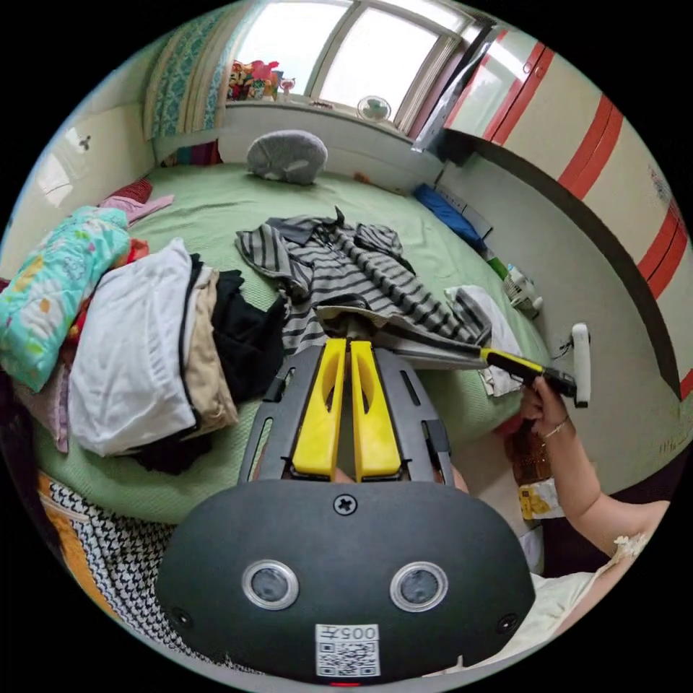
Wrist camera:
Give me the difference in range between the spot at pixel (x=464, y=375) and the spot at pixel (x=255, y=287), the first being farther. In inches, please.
2.7

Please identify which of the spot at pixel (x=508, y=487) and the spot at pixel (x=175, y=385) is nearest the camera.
spot at pixel (x=175, y=385)

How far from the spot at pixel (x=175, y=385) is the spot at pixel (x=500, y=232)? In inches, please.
70.3

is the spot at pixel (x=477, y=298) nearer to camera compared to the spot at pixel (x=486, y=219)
yes

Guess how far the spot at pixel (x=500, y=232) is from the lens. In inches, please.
41.2

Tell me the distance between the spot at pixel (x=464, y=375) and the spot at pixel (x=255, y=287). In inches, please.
21.8

